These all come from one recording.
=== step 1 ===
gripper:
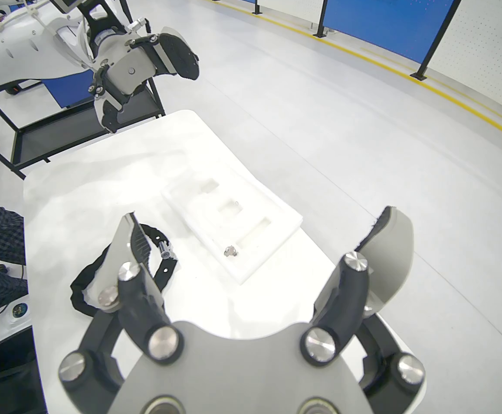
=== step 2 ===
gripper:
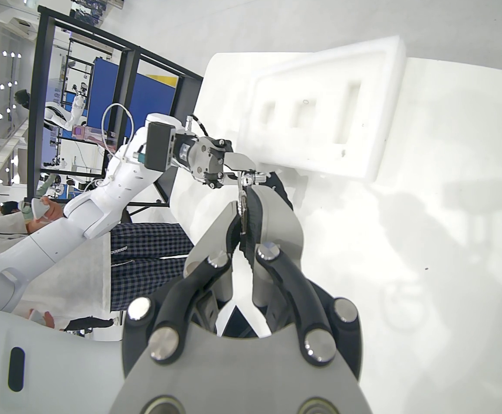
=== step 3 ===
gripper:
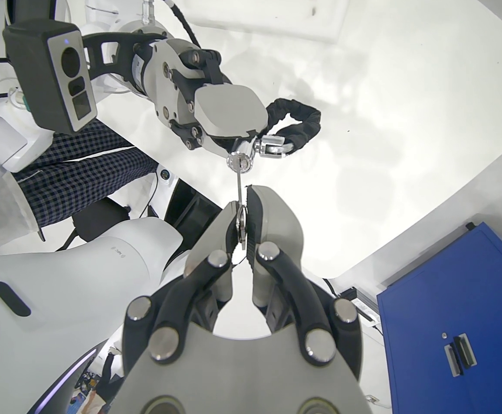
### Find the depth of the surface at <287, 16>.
32.3 cm

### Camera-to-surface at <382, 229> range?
46.0 cm

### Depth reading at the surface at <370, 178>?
42.3 cm

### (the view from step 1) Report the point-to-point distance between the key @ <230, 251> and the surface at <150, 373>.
40.1 cm

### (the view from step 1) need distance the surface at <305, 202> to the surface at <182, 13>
359.4 cm

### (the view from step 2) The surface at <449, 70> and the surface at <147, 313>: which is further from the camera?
The surface at <449, 70>

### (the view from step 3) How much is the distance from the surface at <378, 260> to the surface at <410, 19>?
117.1 cm

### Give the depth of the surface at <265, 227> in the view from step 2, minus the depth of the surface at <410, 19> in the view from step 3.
-19.0 cm

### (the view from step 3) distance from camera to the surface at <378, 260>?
117.3 cm

